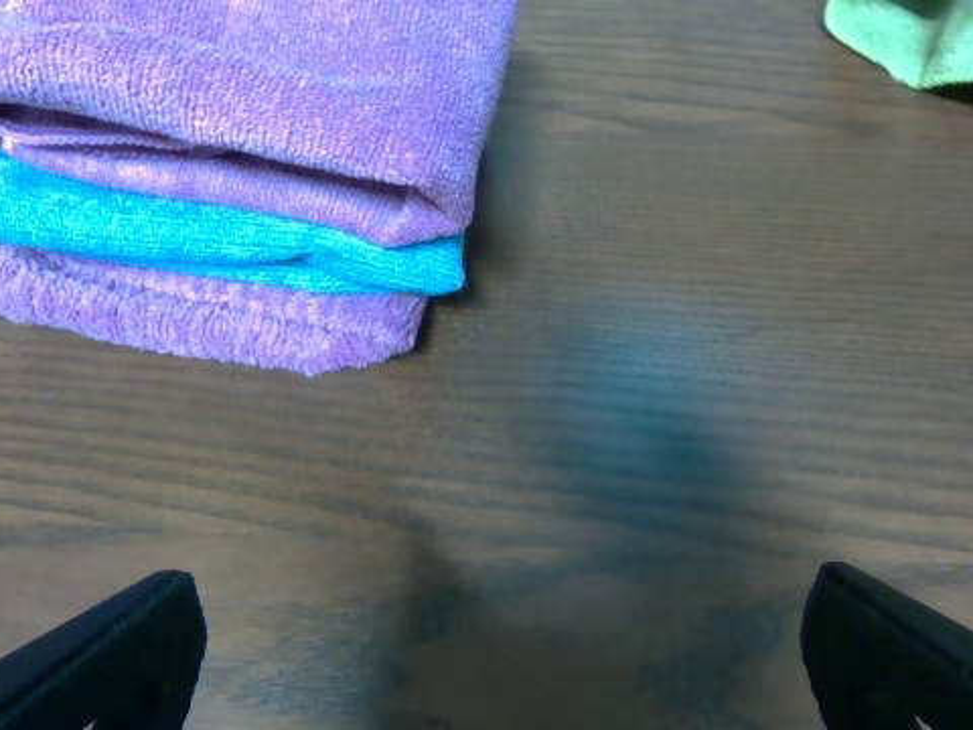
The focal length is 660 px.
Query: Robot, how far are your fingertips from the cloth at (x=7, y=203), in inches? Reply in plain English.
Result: I estimate 7 inches.
